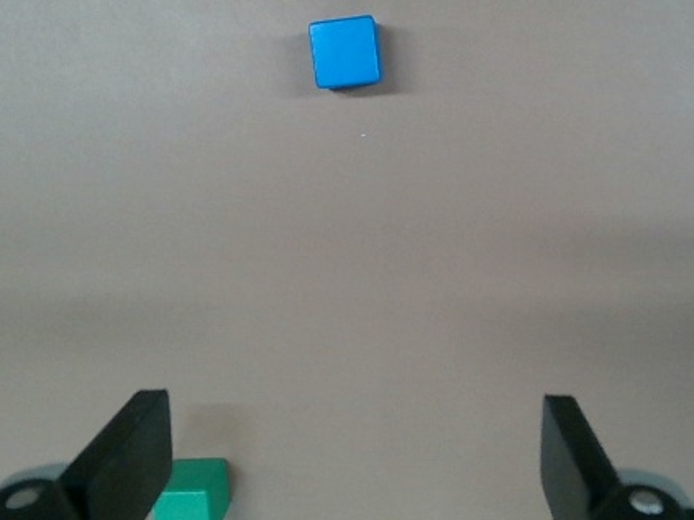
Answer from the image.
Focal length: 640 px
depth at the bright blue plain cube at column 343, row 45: 477 mm
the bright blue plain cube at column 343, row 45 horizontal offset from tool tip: left: 32 mm
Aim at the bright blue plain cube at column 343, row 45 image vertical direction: up
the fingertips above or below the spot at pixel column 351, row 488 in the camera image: above
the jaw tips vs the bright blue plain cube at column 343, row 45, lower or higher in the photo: lower
